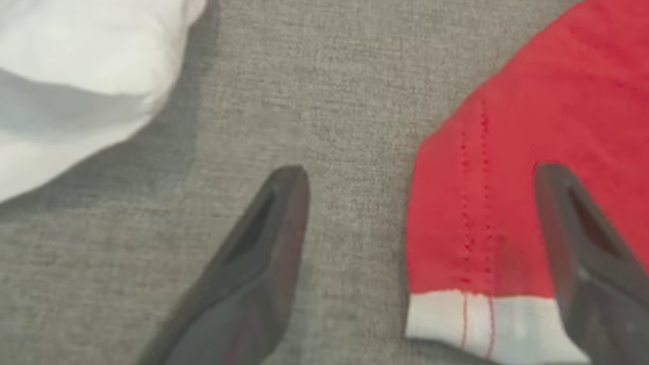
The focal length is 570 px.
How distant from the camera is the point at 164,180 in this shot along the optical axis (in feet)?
0.464

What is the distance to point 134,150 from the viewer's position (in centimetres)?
14.4

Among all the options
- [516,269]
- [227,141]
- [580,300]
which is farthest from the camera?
[227,141]

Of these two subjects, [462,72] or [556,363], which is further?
[462,72]

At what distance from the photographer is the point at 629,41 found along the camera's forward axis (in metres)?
0.136

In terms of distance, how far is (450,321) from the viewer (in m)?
0.117

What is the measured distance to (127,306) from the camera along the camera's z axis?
129 mm

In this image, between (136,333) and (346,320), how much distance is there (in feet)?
0.139

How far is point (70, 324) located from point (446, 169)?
0.084m

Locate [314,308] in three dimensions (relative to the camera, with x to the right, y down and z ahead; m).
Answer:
(-0.002, 0.027, 0.129)

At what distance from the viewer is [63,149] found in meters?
0.127

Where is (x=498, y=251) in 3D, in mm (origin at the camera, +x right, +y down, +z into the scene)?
(37, 15, 119)

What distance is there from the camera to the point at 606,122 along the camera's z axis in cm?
13.1

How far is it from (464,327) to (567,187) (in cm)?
4.1

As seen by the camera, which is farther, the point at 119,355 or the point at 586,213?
the point at 119,355

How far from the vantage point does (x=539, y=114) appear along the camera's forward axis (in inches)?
5.21

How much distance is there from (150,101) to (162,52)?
1.1 cm

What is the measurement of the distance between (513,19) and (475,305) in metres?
0.097

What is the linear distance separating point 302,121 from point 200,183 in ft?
0.094

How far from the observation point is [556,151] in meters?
0.129

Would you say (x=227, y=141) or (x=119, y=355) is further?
(x=227, y=141)

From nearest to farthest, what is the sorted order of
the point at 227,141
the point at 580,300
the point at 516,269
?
the point at 580,300, the point at 516,269, the point at 227,141

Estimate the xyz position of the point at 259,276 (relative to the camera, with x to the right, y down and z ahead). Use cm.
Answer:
(-0.9, 1.3, 8.4)
